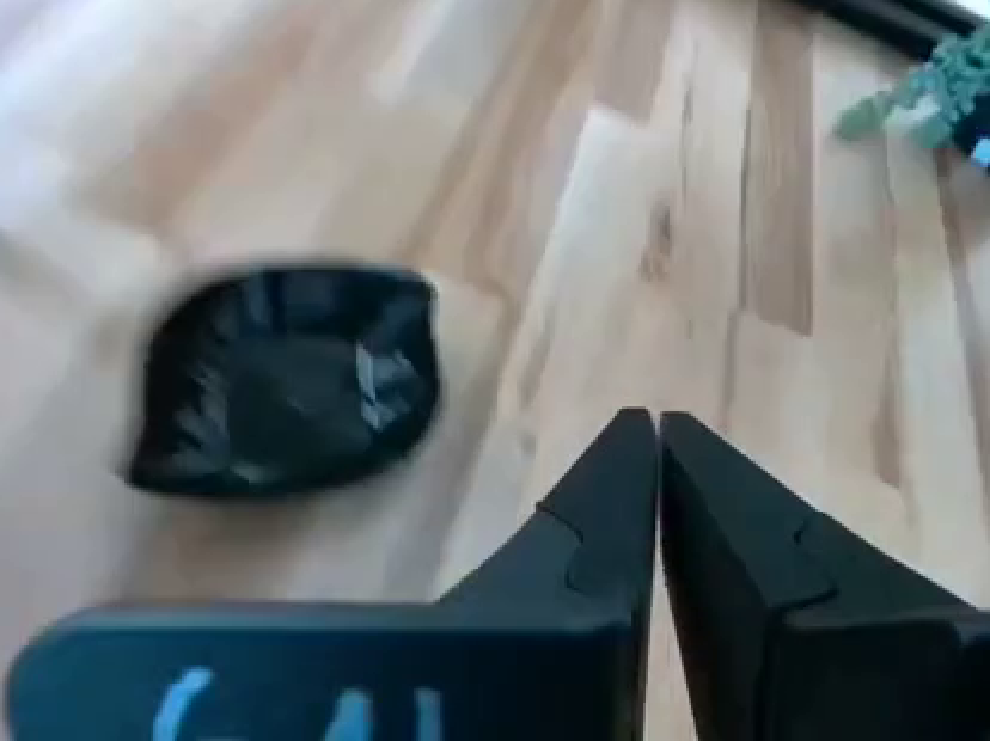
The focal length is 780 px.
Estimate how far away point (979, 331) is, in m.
0.413
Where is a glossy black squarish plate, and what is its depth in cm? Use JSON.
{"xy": [292, 386], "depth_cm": 23.5}
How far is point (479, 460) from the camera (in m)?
0.261
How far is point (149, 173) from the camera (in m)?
0.278
